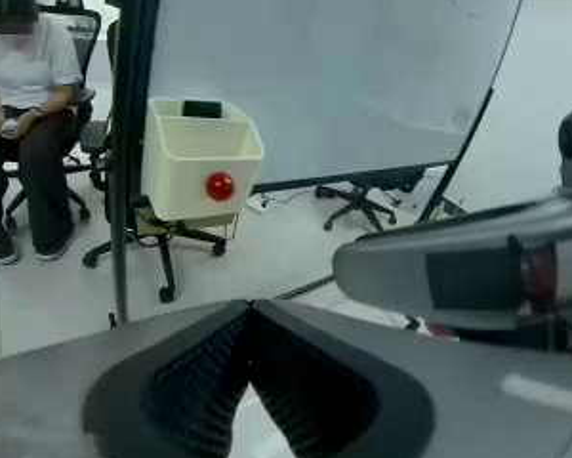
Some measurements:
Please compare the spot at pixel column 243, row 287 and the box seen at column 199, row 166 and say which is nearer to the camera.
box seen at column 199, row 166
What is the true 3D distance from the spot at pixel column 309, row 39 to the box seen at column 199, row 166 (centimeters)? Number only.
25
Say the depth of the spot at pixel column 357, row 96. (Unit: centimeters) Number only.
48
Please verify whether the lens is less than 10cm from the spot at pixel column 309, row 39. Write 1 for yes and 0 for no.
0
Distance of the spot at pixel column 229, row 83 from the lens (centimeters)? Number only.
33
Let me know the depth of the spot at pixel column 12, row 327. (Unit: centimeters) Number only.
80
